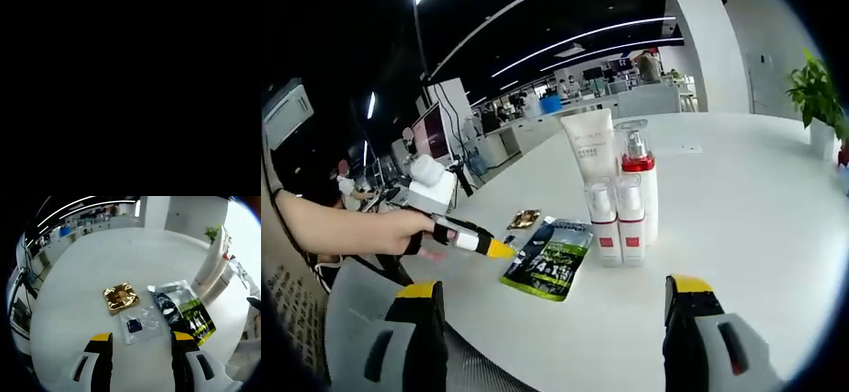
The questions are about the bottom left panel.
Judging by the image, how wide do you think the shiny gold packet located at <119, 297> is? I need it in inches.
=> 2.4in.
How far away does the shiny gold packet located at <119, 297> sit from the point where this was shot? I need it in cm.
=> 17.2cm.
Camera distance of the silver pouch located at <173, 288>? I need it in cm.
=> 19.4cm.
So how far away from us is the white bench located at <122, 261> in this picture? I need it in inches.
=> 10.0in.
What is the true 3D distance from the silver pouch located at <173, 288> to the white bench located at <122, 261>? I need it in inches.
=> 6.8in.
